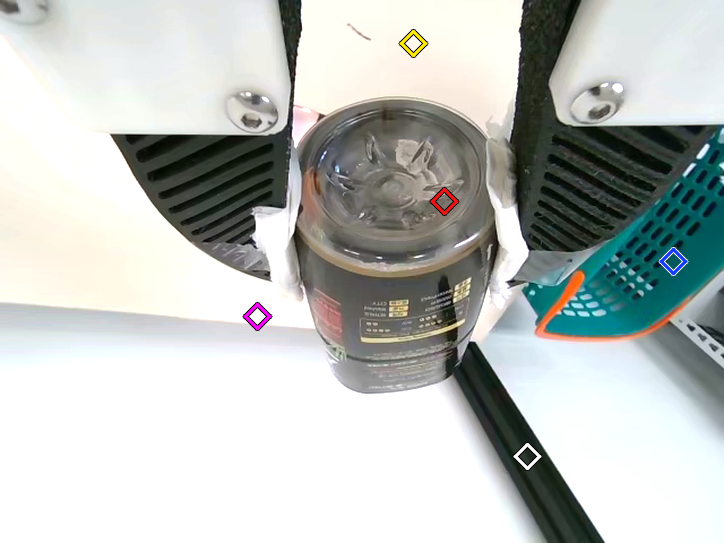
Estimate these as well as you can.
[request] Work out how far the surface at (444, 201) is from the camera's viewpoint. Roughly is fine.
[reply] 11 cm
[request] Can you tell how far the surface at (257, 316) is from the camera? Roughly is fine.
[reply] 50 cm
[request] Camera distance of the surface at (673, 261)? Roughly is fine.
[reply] 70 cm
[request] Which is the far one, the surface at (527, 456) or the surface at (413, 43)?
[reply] the surface at (527, 456)
